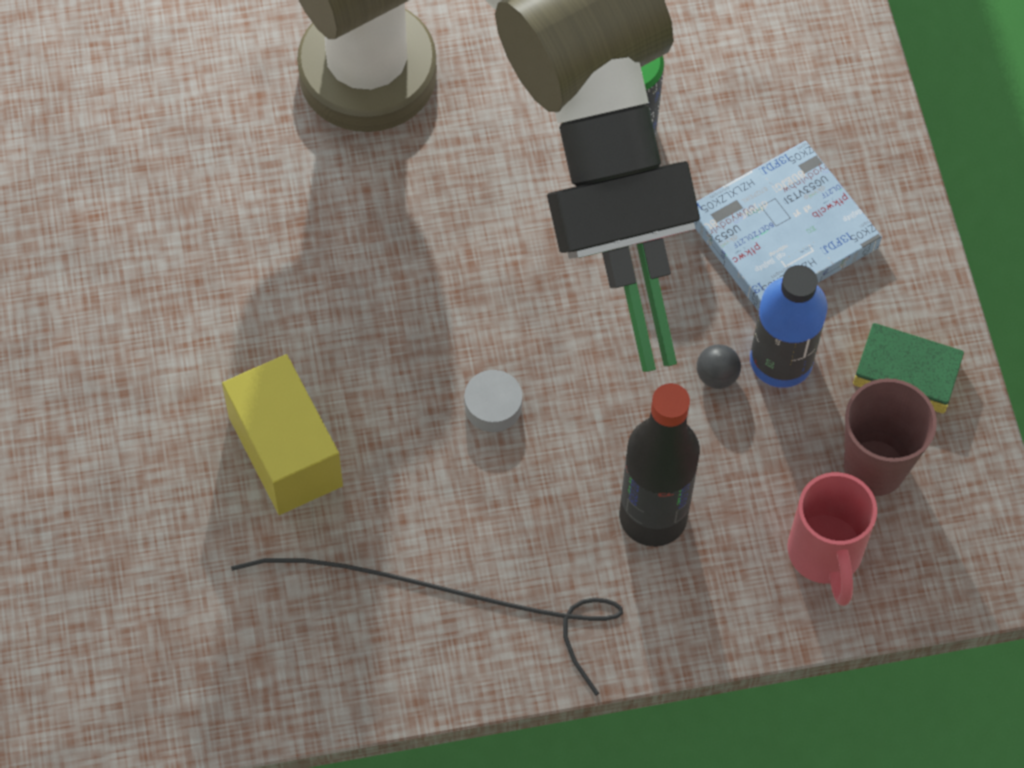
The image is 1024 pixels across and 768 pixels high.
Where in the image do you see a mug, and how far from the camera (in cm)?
(832,531), 222.3 cm

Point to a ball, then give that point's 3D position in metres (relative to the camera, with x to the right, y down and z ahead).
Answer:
(718, 366), at (0.181, -0.015, 2.253)

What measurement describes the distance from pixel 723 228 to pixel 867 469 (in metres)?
0.283

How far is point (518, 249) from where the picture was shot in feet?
7.696

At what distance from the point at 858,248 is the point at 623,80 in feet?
1.263

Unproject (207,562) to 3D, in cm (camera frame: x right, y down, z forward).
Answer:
(-26.2, 15.4, 220.8)

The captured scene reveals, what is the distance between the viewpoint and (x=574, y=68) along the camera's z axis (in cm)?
201.6

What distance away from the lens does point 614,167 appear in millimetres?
2037

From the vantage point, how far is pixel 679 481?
2.100 meters

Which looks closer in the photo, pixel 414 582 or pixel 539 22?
pixel 539 22

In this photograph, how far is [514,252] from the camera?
92.29 inches

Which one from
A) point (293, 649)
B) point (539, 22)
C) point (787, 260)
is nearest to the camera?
point (539, 22)

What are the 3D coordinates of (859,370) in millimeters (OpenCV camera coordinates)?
(307, -12, 2268)

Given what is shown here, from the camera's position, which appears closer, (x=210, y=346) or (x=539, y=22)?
(x=539, y=22)

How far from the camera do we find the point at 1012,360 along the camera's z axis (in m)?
3.082

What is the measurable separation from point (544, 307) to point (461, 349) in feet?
0.282

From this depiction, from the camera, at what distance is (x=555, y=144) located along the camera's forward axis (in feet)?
7.858

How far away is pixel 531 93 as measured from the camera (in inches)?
82.17

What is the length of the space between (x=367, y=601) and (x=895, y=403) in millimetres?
484
